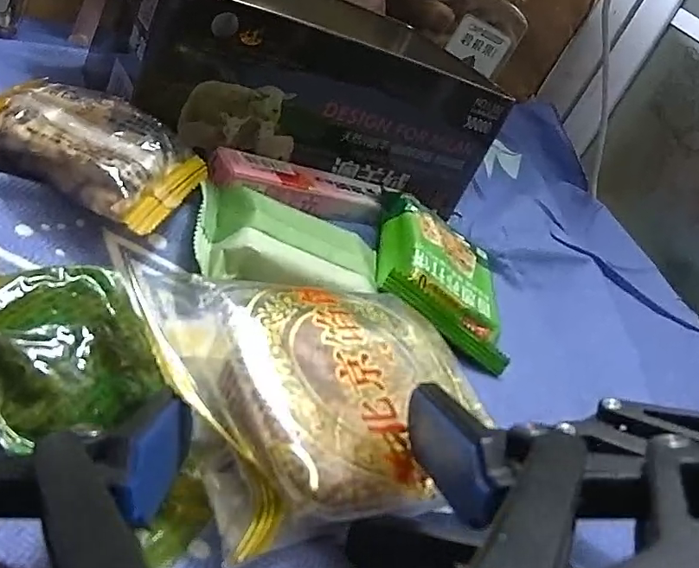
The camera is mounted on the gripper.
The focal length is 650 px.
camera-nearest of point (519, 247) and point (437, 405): point (437, 405)
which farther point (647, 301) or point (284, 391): point (647, 301)
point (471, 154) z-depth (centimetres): 34.6
